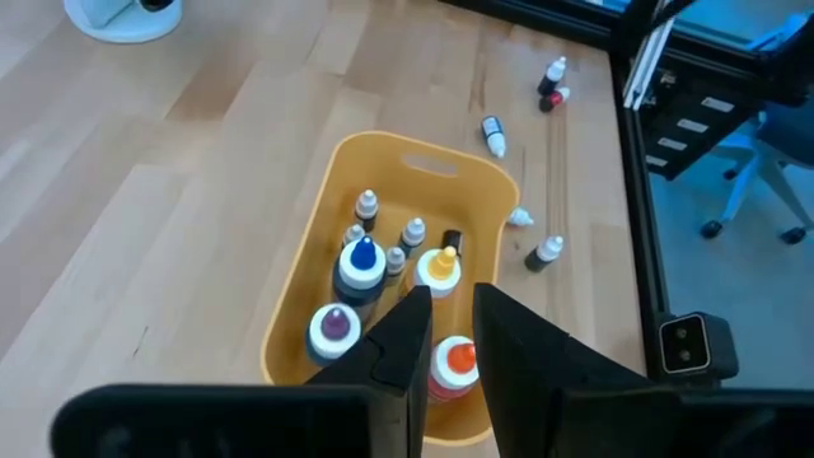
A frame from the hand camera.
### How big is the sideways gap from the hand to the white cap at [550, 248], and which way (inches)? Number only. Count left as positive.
-4.2

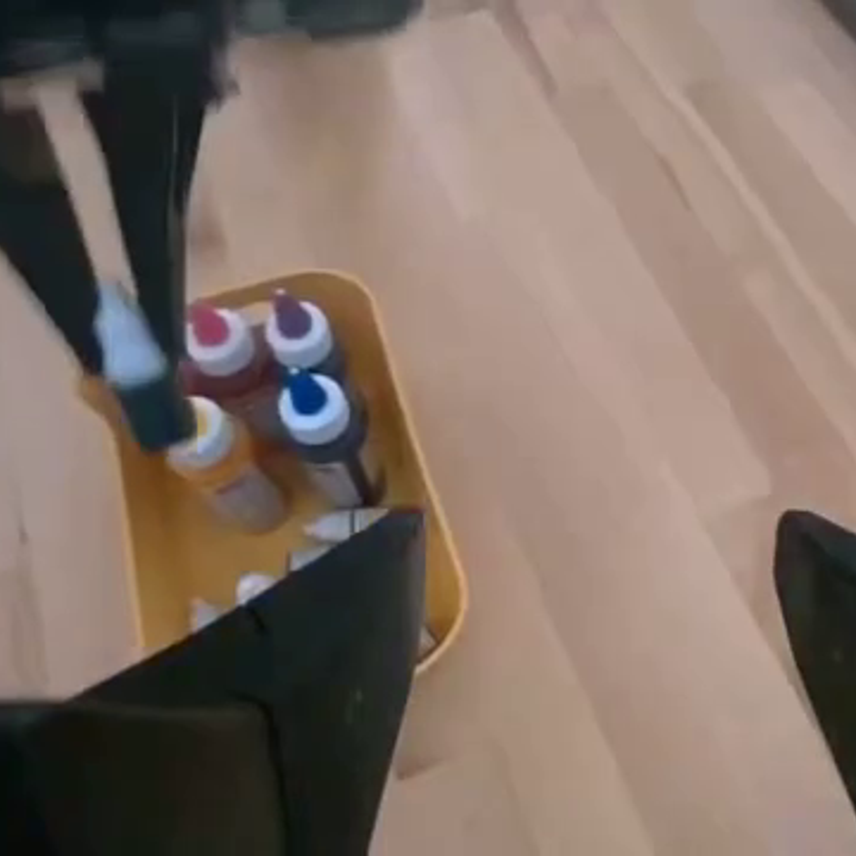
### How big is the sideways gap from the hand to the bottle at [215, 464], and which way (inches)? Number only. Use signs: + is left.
5.9

